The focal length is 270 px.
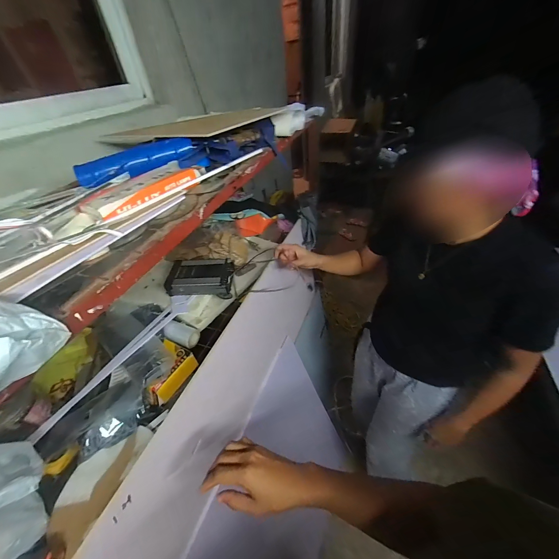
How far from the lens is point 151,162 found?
0.537 m

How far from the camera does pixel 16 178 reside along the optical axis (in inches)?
22.56

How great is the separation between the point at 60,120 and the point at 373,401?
1399mm

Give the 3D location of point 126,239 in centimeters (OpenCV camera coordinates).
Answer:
(-22.0, -5.7, 38.3)

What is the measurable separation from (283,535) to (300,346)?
0.779m

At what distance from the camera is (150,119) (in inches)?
35.94

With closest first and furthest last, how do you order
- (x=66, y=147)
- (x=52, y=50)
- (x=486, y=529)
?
(x=486, y=529), (x=66, y=147), (x=52, y=50)

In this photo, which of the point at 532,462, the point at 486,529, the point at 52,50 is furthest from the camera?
the point at 532,462

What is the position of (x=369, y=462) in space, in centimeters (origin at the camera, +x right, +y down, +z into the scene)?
(37.5, 76.3, 111.2)

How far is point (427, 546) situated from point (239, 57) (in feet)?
5.475

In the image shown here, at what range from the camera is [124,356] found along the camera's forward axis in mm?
614

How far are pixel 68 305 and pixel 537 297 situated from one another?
2.819ft

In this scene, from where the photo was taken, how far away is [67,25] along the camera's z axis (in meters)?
0.788

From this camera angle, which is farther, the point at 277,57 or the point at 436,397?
the point at 277,57

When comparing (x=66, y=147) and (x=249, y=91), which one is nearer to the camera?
(x=66, y=147)

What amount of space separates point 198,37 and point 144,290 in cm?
105.8

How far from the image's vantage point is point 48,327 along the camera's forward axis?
257 mm

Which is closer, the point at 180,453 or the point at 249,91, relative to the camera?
the point at 180,453

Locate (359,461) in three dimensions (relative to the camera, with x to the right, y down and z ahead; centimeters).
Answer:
(43.5, 99.3, 145.5)

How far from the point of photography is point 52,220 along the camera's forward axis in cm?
41.3

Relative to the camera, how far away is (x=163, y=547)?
0.529 meters

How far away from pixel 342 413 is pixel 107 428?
135.2cm

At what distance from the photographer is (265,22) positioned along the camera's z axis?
4.655 ft
